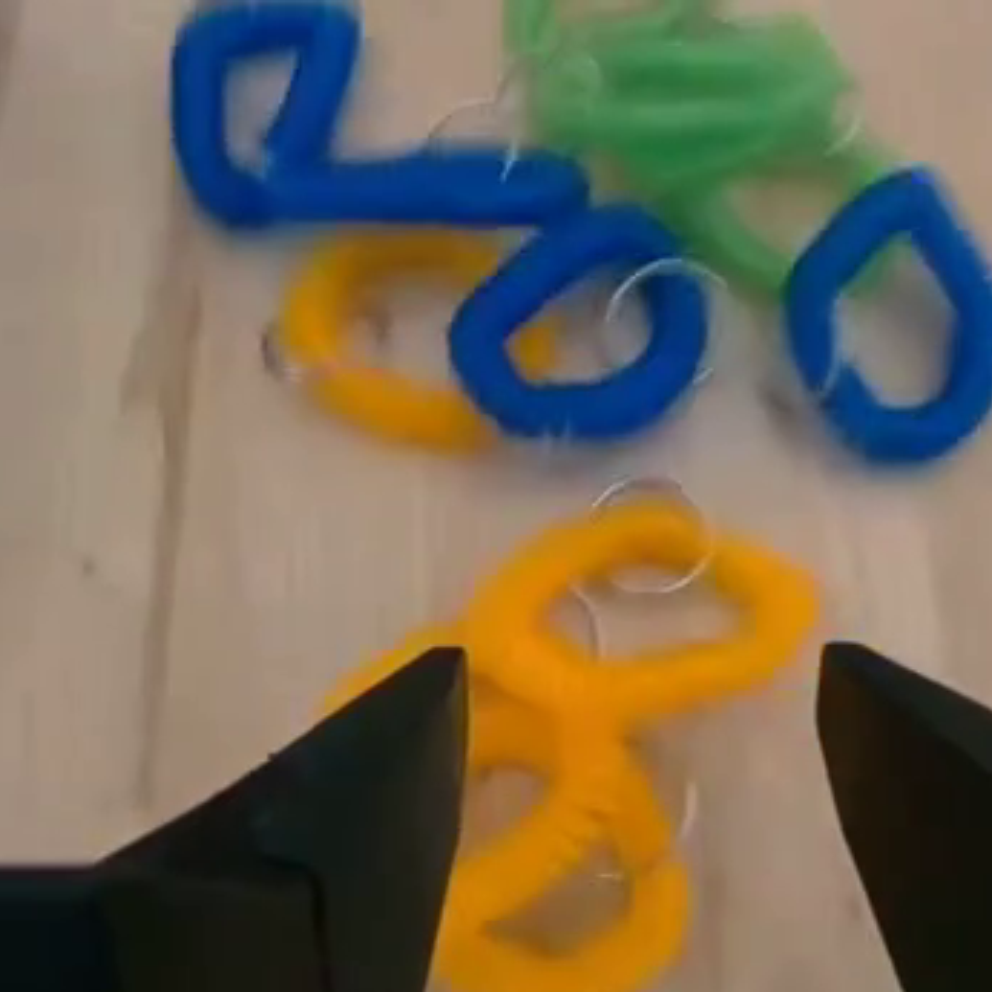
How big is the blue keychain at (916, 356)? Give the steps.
Actual size ≈ 4.9 cm
Edge pixels: (830, 223), (968, 435)
Size in the image = √((968 − 830)² + (435 − 223)²) = 253 px
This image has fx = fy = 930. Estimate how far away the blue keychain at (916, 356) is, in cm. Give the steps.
Depth = focal length × actual size / size in the image = 930 × 4.9 / 253 = 18.0 cm
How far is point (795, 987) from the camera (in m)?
0.15
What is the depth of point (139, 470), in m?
0.18
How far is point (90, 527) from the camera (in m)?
0.17
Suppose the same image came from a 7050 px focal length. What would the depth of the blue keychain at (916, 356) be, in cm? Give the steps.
Depth = focal length × actual size / size in the image = 7050 × 4.9 / 253 = 136.5 cm
